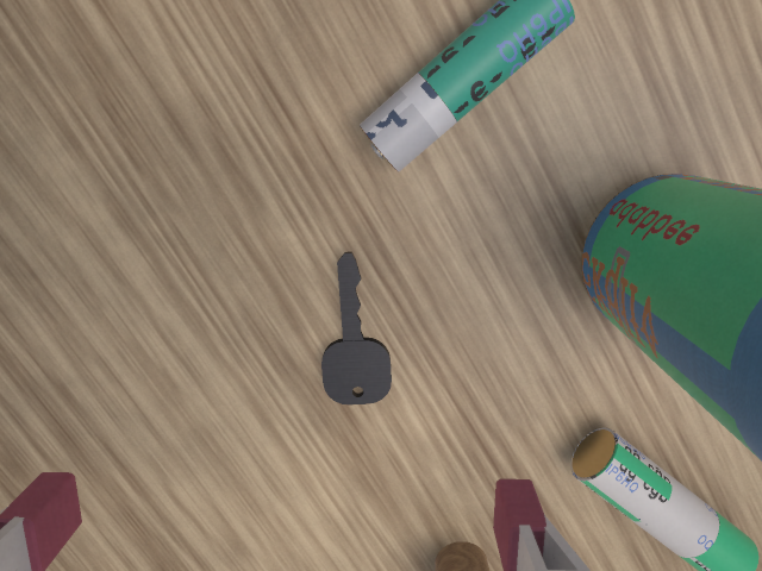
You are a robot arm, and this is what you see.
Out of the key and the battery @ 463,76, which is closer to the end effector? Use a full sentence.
Of the two candidates, the key and the battery @ 463,76, the one nearest the TCP is the key.
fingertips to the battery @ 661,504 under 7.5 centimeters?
No.
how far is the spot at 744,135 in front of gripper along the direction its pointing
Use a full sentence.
Moving straight along its axis, the tool tip reaches the level of the spot at 744,135 after 8.6 centimeters.
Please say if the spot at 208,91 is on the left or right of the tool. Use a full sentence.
Aligning the TCP with the spot at 208,91 requires a shift to the left.
